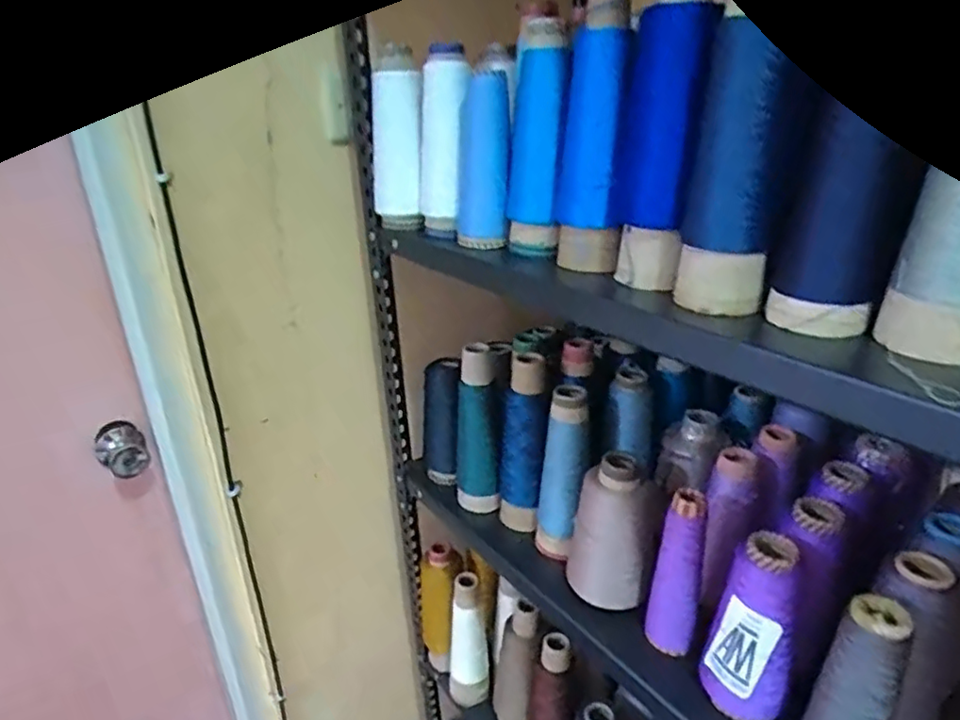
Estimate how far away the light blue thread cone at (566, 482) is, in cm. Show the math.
Edges: (576, 385), (553, 558)
Real span ≈ 20.3 cm
Span in pixels = sqrt((576 - 553)^2 + (558 - 385)^2) = 175 px
Focal length ≈ 620 px
Depth = focal length * real span / span in pixels = 620 * 20.3 / 175 = 71.9 cm
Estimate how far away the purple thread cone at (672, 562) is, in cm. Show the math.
Edges: (692, 489), (664, 654)
Real span ≈ 16.4 cm
Span in pixels = sqrt((692 - 664)^2 + (654 - 489)^2) = 167 px
Depth = focal length * real span / span in pixels = 620 * 16.4 / 167 = 60.9 cm
